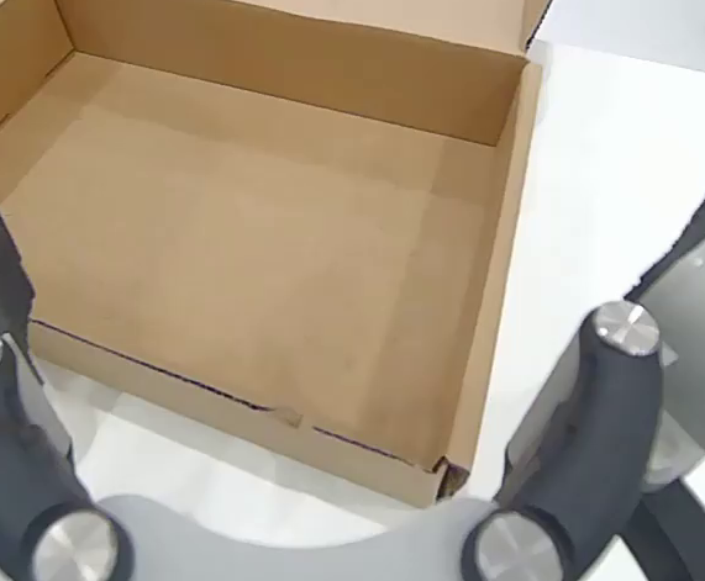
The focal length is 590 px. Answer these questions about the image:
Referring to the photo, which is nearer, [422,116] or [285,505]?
[285,505]

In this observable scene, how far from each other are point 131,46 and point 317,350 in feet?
0.829

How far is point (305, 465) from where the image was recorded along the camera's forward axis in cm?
26.6

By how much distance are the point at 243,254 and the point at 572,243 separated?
17.8 centimetres

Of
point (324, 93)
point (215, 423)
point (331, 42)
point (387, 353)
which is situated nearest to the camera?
point (215, 423)

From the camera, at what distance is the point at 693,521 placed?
9.0cm

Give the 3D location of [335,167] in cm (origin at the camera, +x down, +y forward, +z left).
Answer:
(-7.3, 34.7, 1.3)

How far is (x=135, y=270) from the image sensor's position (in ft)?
1.018

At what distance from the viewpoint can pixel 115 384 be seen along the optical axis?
26.7 centimetres

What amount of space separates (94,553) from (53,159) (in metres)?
0.344

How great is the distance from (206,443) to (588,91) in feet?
1.048

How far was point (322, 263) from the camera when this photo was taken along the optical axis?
1.035ft

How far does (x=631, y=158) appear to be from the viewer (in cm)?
35.7

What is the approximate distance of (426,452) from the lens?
27.0cm

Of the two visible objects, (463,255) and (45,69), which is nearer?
(463,255)

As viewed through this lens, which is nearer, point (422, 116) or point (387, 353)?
point (387, 353)

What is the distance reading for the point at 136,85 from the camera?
0.379 meters

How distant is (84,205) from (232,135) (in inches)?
3.81

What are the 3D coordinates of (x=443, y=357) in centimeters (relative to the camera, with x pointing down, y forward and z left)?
(3.0, 29.2, -4.0)

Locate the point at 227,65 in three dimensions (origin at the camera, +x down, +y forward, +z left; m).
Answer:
(-0.146, 0.367, 0.086)

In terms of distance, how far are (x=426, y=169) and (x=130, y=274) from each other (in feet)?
0.577

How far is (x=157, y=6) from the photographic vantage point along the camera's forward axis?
34.4cm

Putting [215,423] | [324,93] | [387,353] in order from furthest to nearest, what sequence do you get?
1. [324,93]
2. [387,353]
3. [215,423]
